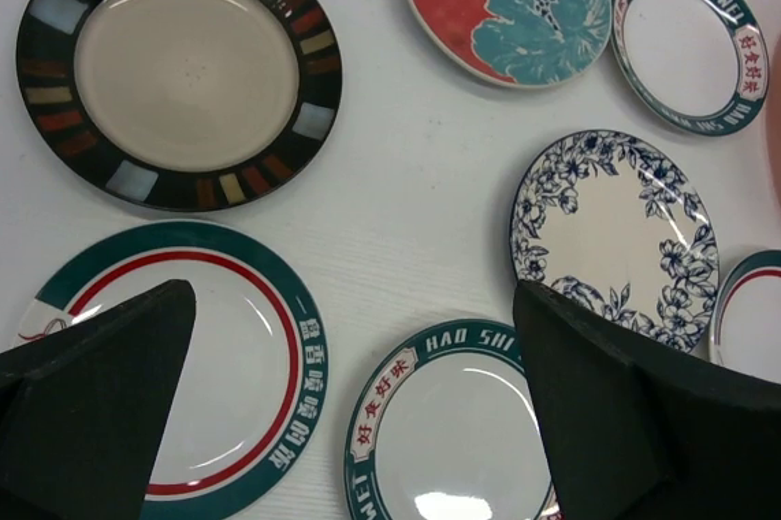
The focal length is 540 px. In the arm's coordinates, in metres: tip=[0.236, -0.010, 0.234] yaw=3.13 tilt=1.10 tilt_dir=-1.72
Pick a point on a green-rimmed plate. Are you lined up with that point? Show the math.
Green-rimmed plate: pixel (446, 470)
Where the gripper would land, going straight down: (273, 320)
Error right in the image ≈ 0.129 m
Error up in the image ≈ -0.110 m
Image right, in the arm's axes = (cos(yaw), sin(yaw)) = (cos(3.13), sin(3.13)) = (-1.000, 0.012)
Image up, in the arm's axes = (-sin(yaw), cos(yaw)) = (-0.012, -1.000)
Move = error right · image right + error up · image up = 0.129 · (-1.000, 0.012) + (-0.110) · (-0.012, -1.000) = (-0.128, 0.112) m
Goal = tip + move = (0.236, -0.010) + (-0.128, 0.112) = (0.108, 0.102) m
Distance to move = √((-0.128)² + 0.112²) = 0.170 m
Lined up (within 0.02 m)? 0.170 ≥ 0.02, so no
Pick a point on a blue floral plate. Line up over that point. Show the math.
Blue floral plate: pixel (610, 223)
Where the gripper would land, going straight down: (273, 320)
Error right in the image ≈ 0.296 m
Error up in the image ≈ 0.086 m
Image right, in the arm's axes = (cos(yaw), sin(yaw)) = (cos(3.13), sin(3.13)) = (-1.000, 0.012)
Image up, in the arm's axes = (-sin(yaw), cos(yaw)) = (-0.012, -1.000)
Move = error right · image right + error up · image up = 0.296 · (-1.000, 0.012) + 0.086 · (-0.012, -1.000) = (-0.297, -0.082) m
Goal = tip + move = (0.236, -0.010) + (-0.297, -0.082) = (-0.061, -0.092) m
Distance to move = √((-0.297)² + (-0.082)²) = 0.308 m
Lined up before moving (within 0.02 m)? 0.308 ≥ 0.02, so no
